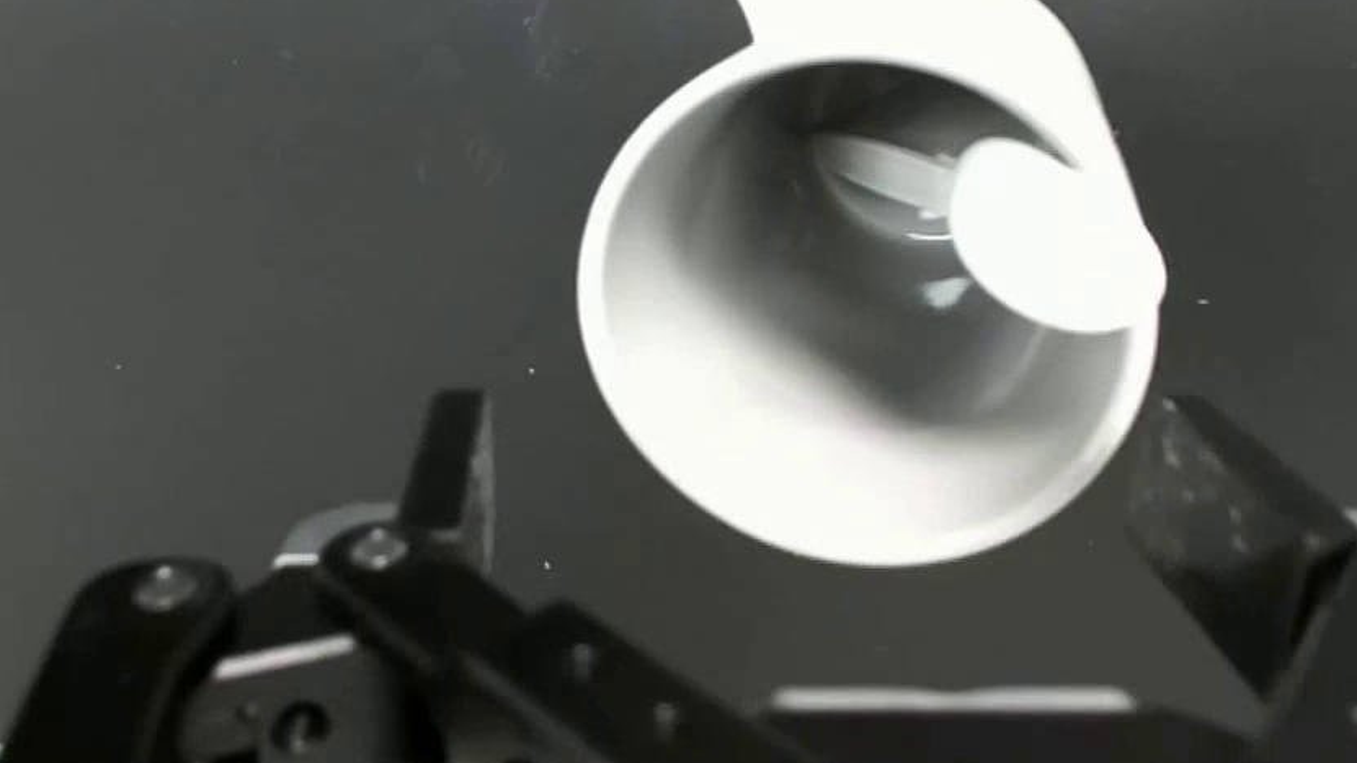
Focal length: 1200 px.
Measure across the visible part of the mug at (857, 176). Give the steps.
Actual span: about 7.5 cm
Endpoints: (649, 115), (1162, 267)
Span in pixels = sqrt((1162 - 649)^2 + (267 - 115)^2) = 535 px
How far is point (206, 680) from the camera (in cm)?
10.0
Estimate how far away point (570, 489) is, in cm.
37.4
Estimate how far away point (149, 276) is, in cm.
40.3
